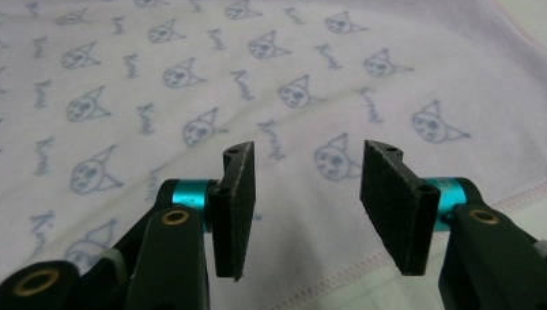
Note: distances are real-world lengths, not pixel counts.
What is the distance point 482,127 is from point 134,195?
184 mm

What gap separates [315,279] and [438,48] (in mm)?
169

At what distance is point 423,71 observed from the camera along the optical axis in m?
0.181

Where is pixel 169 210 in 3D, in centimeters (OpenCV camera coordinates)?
(-2.5, 1.3, 7.2)

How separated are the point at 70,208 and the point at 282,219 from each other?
0.103 m

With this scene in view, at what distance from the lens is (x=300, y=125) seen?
0.163 metres

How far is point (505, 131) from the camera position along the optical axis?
0.153 meters

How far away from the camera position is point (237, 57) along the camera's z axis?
0.653 ft

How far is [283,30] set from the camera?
21.4 centimetres

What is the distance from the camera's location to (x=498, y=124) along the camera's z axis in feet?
0.511

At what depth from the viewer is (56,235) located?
137 millimetres

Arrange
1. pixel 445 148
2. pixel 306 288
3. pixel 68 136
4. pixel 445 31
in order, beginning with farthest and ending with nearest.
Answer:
1. pixel 445 31
2. pixel 68 136
3. pixel 445 148
4. pixel 306 288

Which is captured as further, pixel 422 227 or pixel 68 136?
pixel 68 136

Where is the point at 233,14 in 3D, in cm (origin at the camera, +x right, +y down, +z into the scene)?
(-3.1, -11.0, 23.0)

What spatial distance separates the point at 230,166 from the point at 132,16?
0.696ft

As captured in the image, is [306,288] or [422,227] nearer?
[422,227]

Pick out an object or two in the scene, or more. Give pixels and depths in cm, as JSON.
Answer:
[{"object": "towel", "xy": [263, 59], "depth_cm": 19.7}]

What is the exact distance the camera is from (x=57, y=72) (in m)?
0.203
